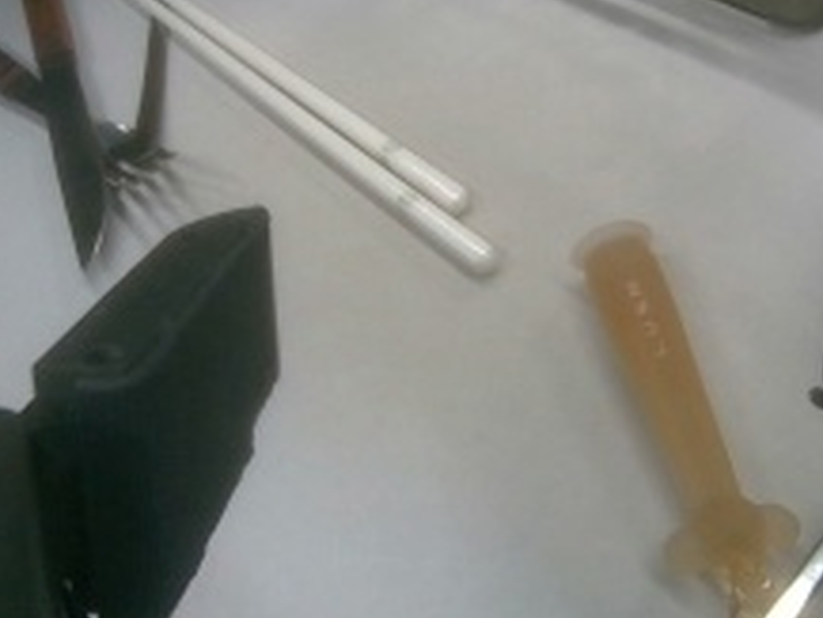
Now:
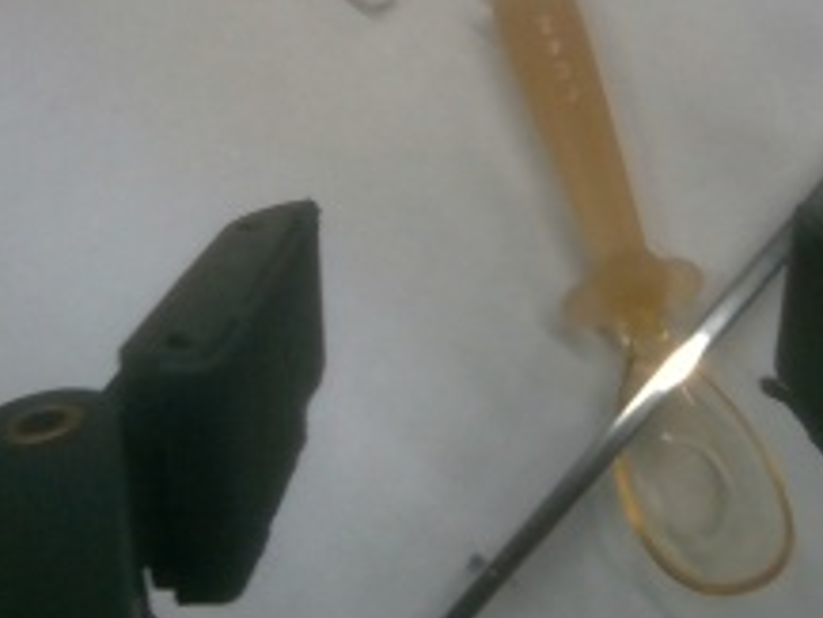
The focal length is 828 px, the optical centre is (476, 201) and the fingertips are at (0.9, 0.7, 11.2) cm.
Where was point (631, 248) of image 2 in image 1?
[726, 494]
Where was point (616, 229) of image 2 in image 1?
[710, 475]
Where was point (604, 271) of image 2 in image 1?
[702, 516]
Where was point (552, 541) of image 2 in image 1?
out of view
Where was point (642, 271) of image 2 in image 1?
[739, 516]
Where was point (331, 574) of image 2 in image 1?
out of view
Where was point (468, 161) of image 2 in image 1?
[569, 413]
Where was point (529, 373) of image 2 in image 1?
out of view
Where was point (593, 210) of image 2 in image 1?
[687, 458]
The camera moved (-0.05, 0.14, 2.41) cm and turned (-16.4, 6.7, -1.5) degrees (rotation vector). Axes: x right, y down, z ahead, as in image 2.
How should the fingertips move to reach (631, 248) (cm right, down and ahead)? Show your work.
In image 1: (726, 494)
Lens distortion: small
Without the rotation = (726, 494) rotated by (16.4, -6.7, 1.5) degrees = (608, 246)
Disparity in x = 608 - 631 = -23 px
Pixels from centre = 608 - 476 = 132 px
Depth = (focal length × move right - pixels from centre × move ahead) / disparity = (828 × (-0.05) - 132 × 2.41) / (-23) = (-41.4 - 318.12) / (-23) = -359.52 / (-23) = 15.6 cm
Right of the camera = (x - centre x) × depth / focal length = (631 - 476) × 15.6 / 828 = 2.9 cm
Down from the camera = (y - centre y) × depth / focal length = (248 - 201) × 15.6 / 828 = 0.9 cm
From the fingertips = (right, down, depth) - fingertips = (2.9, 0.9, 15.6) - (0.9, 0.7, 11.2) = (2.0, 0.2, 4.4) cm
Between the fingers? no
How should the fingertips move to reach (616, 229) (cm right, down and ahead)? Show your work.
In image 1: (710, 475)
Lens distortion: small
Without the rotation = (710, 475) rotated by (16.4, -6.7, 1.5) degrees = (595, 229)
Disparity in x = 595 - 616 = -21 px
Pixels from centre = 595 - 476 = 119 px
Depth = (focal length × move right - pixels from centre × move ahead) / disparity = (828 × (-0.05) - 119 × 2.41) / (-21) = (-41.4 - 286.79) / (-21) = -328.19 / (-21) = 15.6 cm
Right of the camera = (x - centre x) × depth / focal length = (616 - 476) × 15.6 / 828 = 2.6 cm
Down from the camera = (y - centre y) × depth / focal length = (229 - 201) × 15.6 / 828 = 0.5 cm
From the fingertips = (right, down, depth) - fingertips = (2.6, 0.5, 15.6) - (0.9, 0.7, 11.2) = (1.7, -0.2, 4.4) cm
Between the fingers? no
